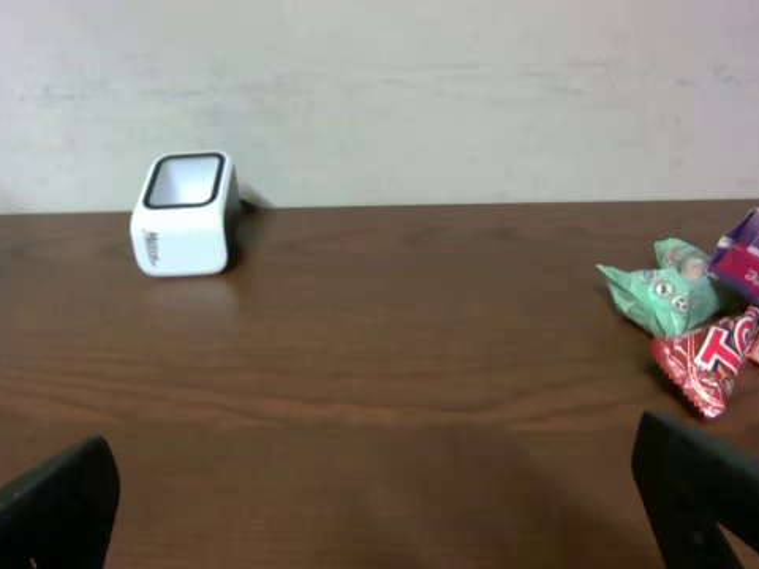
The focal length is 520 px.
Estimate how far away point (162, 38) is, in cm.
54.1
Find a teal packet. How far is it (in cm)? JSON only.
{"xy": [669, 297], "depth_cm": 36.5}
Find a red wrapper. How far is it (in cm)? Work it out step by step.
Location: (701, 356)
Edge pixels: (704, 327), (728, 398)
Apparent size = √((728 - 704)² + (398 - 327)²) = 75 px
Physical size ≈ 4.3 cm
Distance from the camera = focal length × physical size / apparent size = 520 × 4.3 / 75 = 29.8 cm
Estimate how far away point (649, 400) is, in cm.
32.8
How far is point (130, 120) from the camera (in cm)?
59.0
